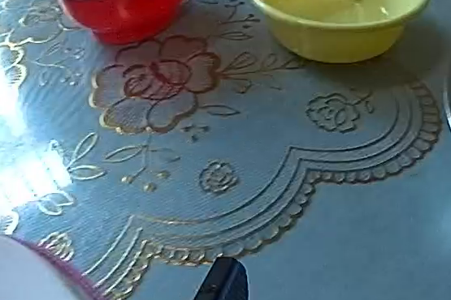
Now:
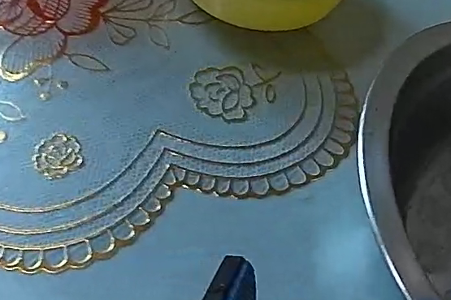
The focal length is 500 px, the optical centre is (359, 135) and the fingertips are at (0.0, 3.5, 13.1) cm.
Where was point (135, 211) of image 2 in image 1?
[288, 205]
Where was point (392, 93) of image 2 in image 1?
out of view
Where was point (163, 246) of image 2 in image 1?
[315, 226]
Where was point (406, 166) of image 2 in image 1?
out of view
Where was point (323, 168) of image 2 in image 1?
[422, 151]
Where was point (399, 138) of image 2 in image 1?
out of view
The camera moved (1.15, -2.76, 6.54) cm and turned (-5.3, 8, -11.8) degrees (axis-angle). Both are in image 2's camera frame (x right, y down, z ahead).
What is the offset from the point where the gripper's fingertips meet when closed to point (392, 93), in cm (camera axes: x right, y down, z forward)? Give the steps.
Same point in image 1: out of view, so can't triangulate
Depth ~ 17.0 cm
Right of the camera = (x - centre x) * depth / focal length = (392 - 359) * 17.0 / 500 = 1.1 cm
Down from the camera = (y - centre y) * depth / focal length = (93 - 135) * 17.0 / 500 = -1.4 cm
From the fingertips = (right, down, depth) - fingertips = (1.1, -1.4, 17.0) - (0.0, 3.5, 13.1) = (1.1, -4.9, 3.9) cm
Between the fingers? no
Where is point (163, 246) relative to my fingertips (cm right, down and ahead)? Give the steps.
Same point in image 1: (315, 226)
Lens distortion: too large to triangulate
Depth ~ 17.0 cm
Right of the camera ~ -7.2 cm
Down from the camera ~ 4.0 cm
From the fingertips = (right, down, depth) - fingertips = (-7.2, 4.0, 17.0) - (0.0, 3.5, 13.1) = (-7.2, 0.5, 3.9) cm
Between the fingers? no
